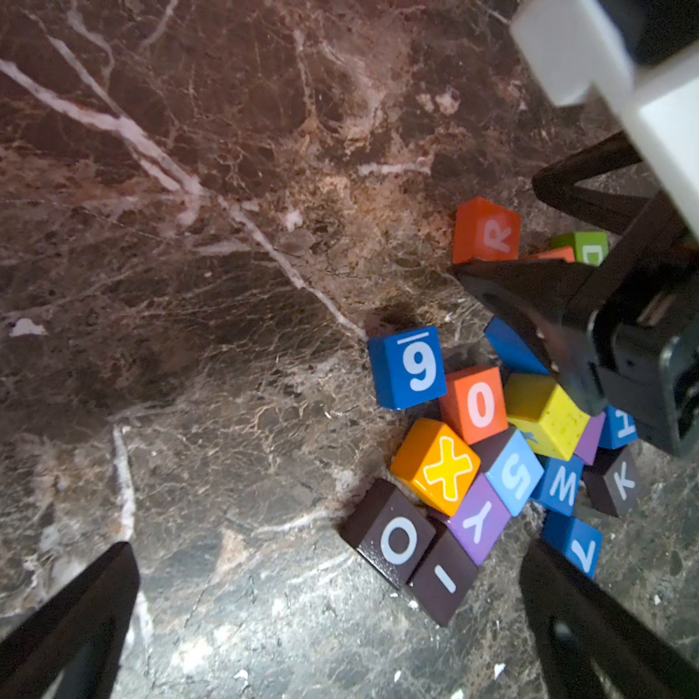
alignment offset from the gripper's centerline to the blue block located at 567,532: Right by 13 centimetres, then down by 10 centimetres.
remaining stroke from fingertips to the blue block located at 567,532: 8 centimetres.
